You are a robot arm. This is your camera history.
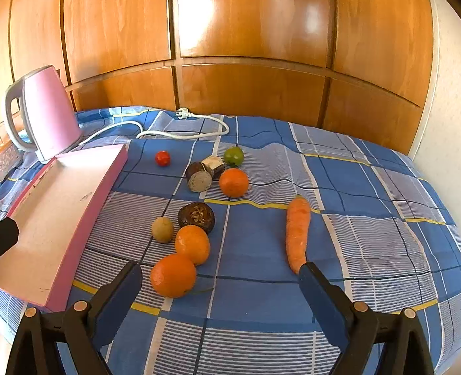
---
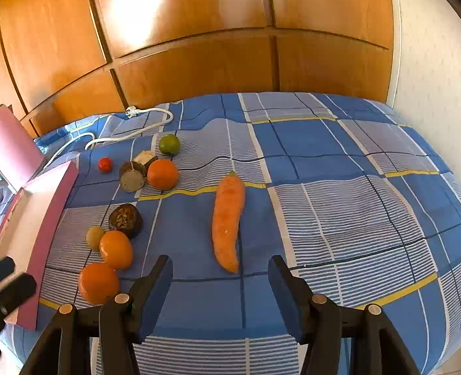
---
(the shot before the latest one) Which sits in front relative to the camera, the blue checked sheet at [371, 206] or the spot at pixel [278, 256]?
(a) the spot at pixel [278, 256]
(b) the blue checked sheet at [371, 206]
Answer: a
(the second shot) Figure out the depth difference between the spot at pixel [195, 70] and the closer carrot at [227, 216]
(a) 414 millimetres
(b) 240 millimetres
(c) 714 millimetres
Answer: b
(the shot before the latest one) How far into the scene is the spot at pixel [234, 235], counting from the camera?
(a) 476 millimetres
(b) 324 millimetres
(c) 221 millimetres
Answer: c
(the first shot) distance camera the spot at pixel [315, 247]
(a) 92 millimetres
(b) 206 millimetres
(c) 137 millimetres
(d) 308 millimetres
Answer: b
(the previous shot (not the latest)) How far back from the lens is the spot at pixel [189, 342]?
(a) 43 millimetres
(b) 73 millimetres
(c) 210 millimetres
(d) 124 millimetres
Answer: d
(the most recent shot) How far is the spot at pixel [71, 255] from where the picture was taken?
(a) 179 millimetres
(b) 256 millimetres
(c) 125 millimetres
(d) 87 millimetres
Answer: a
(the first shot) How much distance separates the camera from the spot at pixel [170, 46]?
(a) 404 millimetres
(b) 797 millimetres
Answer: a
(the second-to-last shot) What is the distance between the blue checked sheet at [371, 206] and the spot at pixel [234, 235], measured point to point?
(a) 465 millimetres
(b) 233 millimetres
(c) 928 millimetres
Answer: b
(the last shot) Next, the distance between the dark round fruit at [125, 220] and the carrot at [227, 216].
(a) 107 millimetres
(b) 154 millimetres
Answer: a
